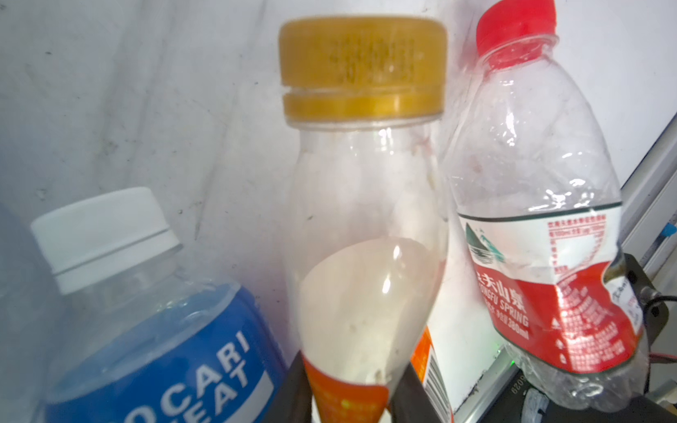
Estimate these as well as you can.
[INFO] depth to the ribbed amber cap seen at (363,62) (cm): 5.3
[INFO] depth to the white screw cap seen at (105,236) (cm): 8.5
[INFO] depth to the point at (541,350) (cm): 11.8
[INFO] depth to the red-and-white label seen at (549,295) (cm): 10.9
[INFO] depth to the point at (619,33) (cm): 16.1
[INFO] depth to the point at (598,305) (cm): 10.6
